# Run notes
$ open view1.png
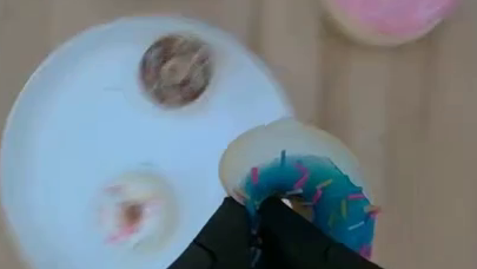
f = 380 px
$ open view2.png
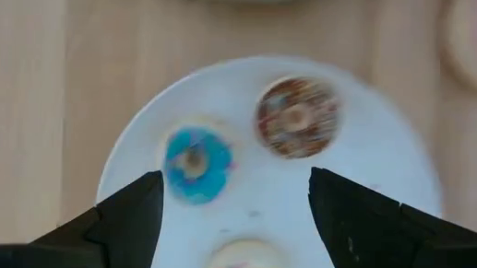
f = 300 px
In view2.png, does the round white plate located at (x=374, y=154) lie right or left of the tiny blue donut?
Right
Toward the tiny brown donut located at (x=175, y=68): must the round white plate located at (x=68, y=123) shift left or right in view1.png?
Right
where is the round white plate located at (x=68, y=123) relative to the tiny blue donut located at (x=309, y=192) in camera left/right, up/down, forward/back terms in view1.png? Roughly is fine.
0.12 m to the left, 0.03 m up, 0.16 m forward
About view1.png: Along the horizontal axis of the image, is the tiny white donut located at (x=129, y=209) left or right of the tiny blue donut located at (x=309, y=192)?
Left
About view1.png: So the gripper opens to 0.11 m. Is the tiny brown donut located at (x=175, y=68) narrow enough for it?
Yes
